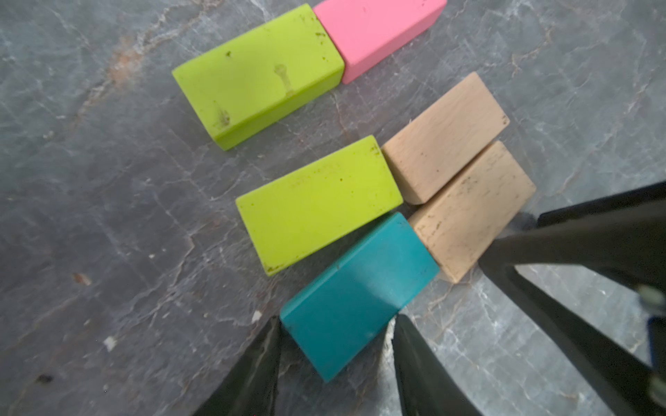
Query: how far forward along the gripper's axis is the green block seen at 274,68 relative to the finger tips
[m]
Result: 0.042 meters.
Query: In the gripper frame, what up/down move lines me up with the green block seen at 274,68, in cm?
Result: Up 9.1 centimeters.
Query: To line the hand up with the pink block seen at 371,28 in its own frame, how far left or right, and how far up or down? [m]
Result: Right 0.015 meters, then up 0.105 meters.
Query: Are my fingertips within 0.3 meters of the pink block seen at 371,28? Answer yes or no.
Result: Yes.
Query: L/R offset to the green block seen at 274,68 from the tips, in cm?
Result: Left 2.4 centimeters.
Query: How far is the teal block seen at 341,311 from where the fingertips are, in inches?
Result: 0.6 inches.
